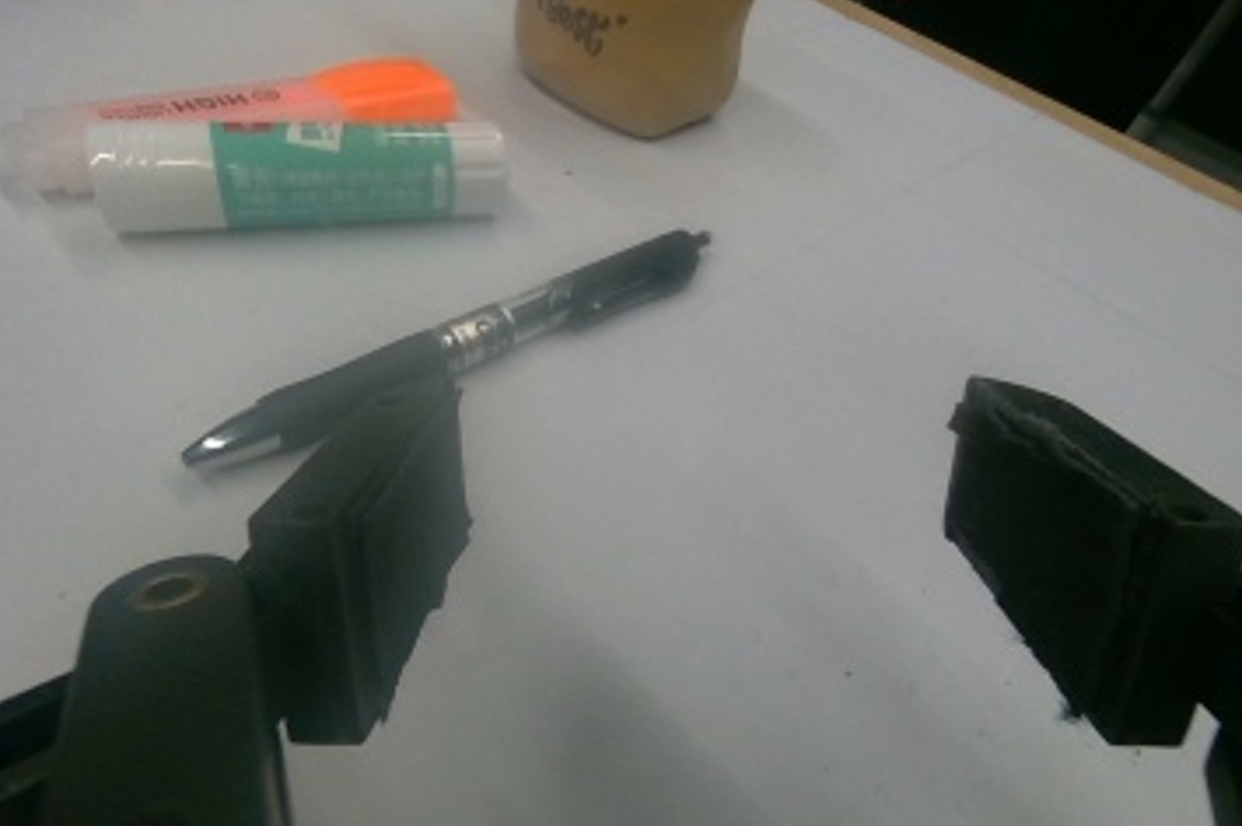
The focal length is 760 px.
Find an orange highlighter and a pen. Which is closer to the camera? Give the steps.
Orange highlighter: pixel (393, 89), depth ≈ 23.7 cm
Pen: pixel (645, 274), depth ≈ 20.6 cm
Compare the depths: 20.6 < 23.7
Closer: pen
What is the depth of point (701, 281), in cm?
22.3
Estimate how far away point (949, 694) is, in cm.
14.6
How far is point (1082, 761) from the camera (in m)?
0.14
